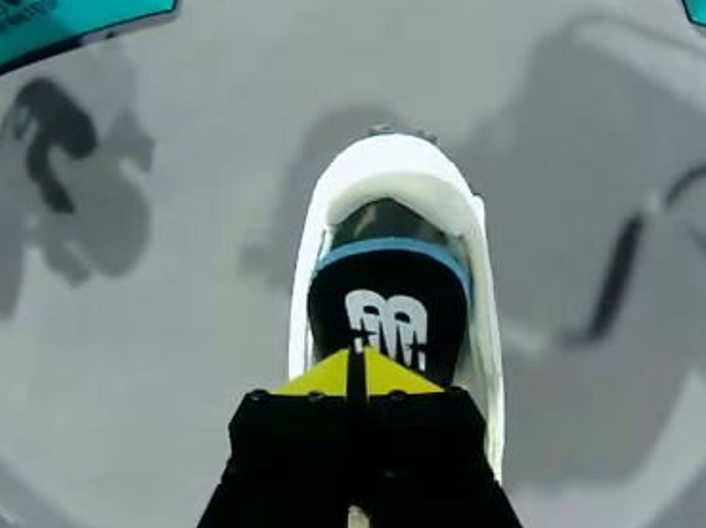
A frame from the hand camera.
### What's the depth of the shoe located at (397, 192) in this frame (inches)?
Roughly 4.8 in

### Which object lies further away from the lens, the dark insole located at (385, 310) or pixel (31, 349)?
Pixel (31, 349)

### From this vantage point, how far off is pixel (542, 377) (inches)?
Roughly 8.8 in

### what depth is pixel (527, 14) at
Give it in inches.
Roughly 8.3 in

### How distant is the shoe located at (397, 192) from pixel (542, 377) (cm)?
Roughly 17.2 cm

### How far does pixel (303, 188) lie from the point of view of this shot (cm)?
Roughly 23.4 cm

